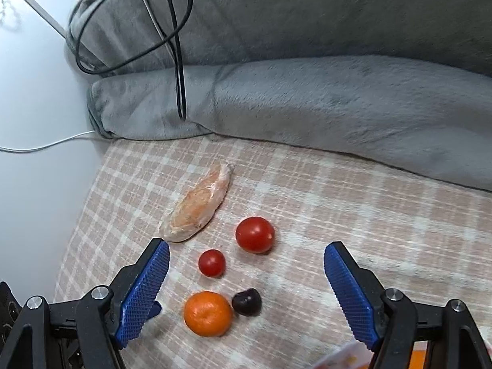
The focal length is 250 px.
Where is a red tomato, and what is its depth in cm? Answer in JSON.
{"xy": [255, 234], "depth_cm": 18.9}
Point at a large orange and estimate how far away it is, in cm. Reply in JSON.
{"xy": [206, 311], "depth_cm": 17.3}
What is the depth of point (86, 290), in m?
0.28
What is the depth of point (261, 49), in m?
0.21
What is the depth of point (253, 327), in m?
0.18
